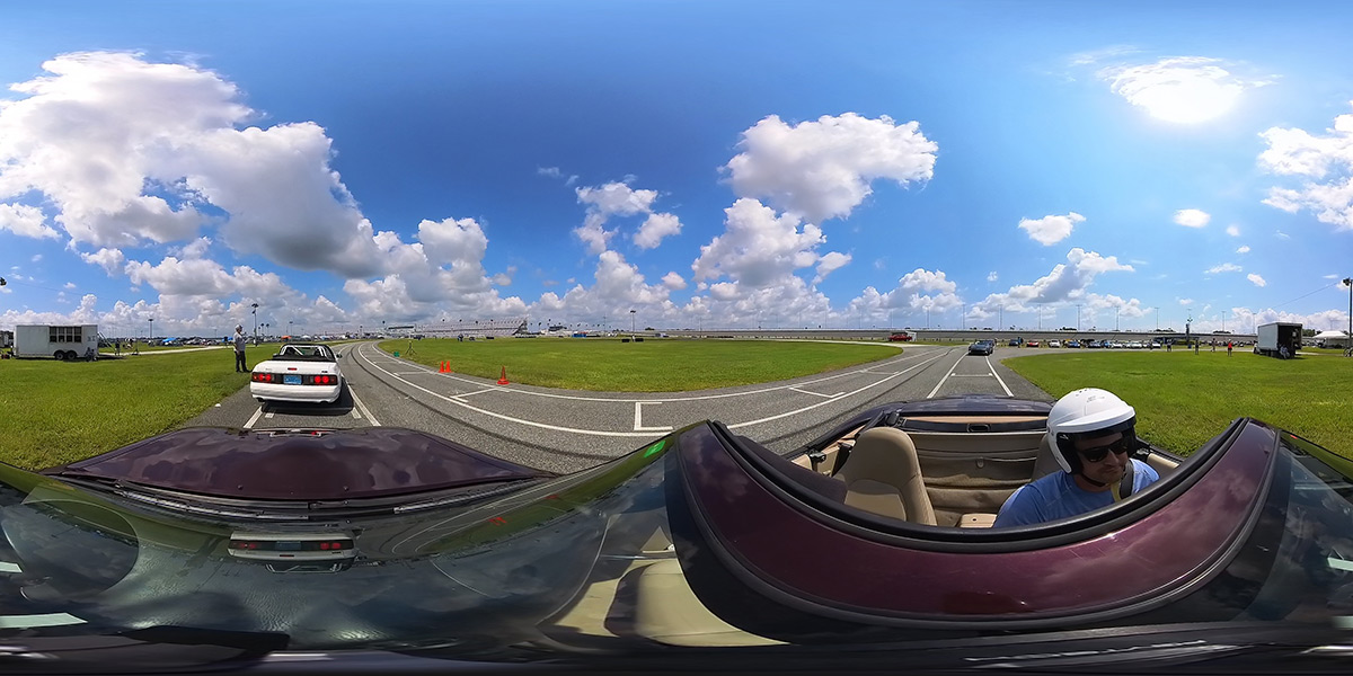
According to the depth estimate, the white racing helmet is 185 cm from the camera.
